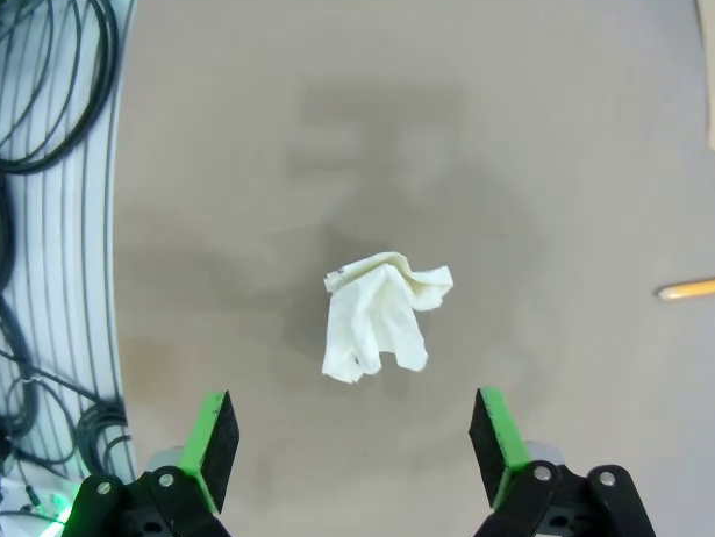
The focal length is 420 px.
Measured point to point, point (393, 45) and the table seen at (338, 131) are 2.1 in apart.
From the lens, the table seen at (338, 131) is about 7.9 in away.
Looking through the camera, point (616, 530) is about 2.5 in away.
